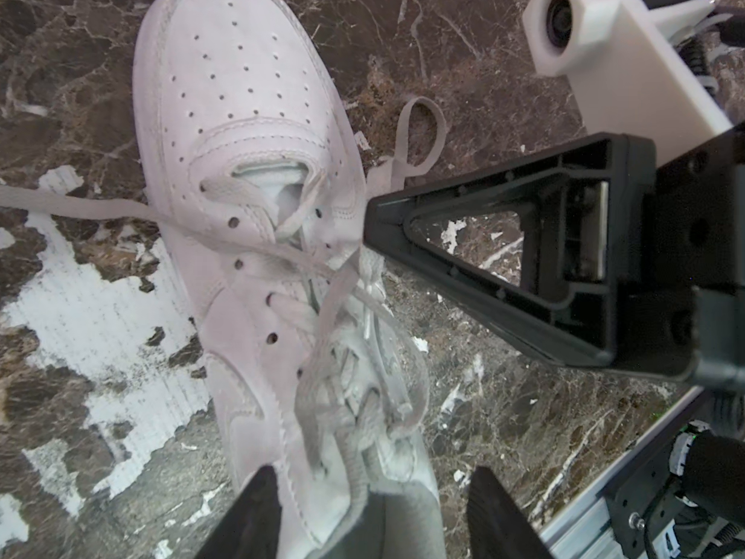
> Specify the displacement of the fingertips to the sneaker @ (251, 161), resolved along the gripper's left-right, up-down and forward-back axes.
Left by 0.039m, then up by 0.053m, then forward by 0.078m
